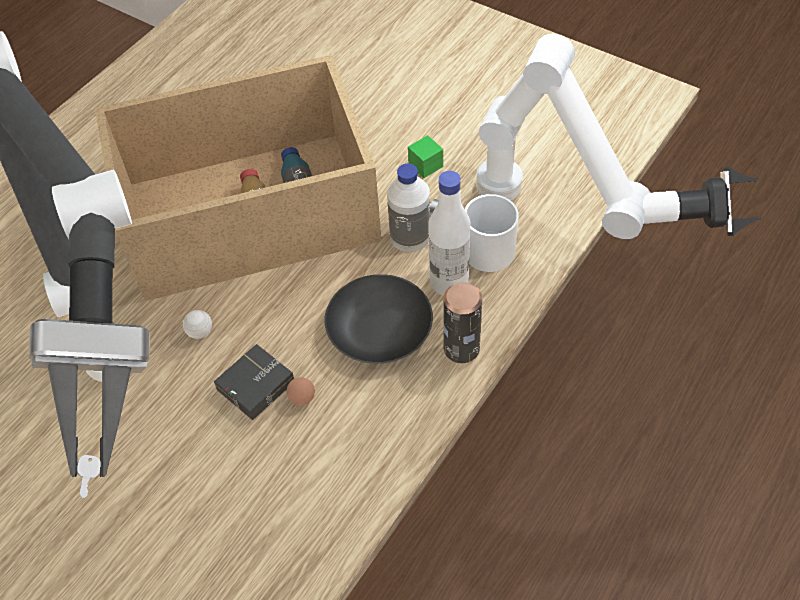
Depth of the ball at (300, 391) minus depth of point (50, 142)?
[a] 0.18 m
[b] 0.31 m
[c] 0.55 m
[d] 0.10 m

b

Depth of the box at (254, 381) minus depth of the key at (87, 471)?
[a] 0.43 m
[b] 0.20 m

a

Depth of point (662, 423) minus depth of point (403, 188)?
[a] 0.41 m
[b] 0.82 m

b

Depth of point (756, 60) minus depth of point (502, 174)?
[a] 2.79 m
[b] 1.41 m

b

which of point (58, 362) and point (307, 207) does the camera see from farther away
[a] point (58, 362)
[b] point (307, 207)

b

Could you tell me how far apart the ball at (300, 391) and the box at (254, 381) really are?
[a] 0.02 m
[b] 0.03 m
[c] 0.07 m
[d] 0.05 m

c

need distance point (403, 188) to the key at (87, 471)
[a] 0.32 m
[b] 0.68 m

b

